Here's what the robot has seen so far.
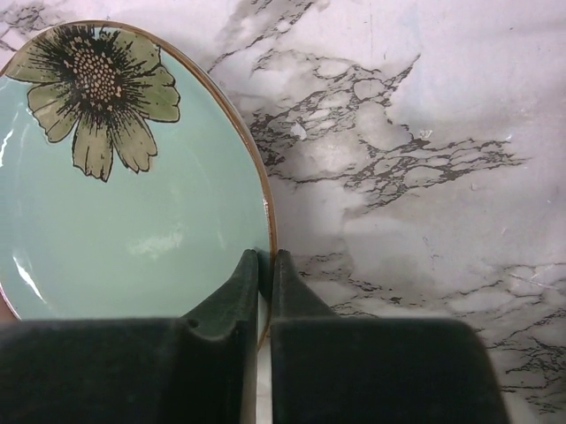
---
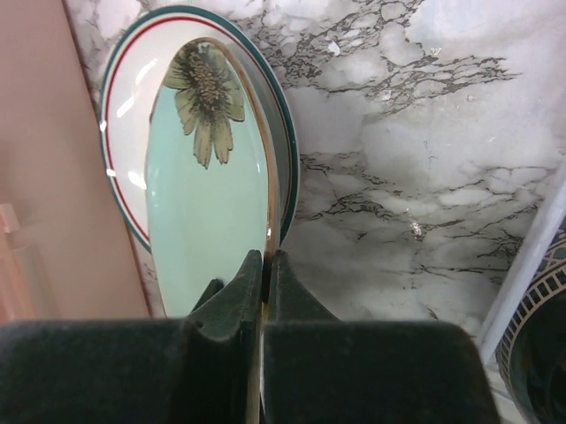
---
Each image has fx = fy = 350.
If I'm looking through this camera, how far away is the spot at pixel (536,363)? 12.5 centimetres
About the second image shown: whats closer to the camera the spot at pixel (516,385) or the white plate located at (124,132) The spot at pixel (516,385)
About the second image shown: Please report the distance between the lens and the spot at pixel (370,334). 3.3 centimetres
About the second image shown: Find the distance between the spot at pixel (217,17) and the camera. 20.8 centimetres
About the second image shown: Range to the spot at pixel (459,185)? 18.2 centimetres
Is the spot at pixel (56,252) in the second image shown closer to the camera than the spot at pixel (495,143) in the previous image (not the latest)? No
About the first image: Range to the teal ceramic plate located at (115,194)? 18.5 centimetres
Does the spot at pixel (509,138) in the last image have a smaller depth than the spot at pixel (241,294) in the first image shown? No
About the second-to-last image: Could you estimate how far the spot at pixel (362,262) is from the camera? 16.3 centimetres
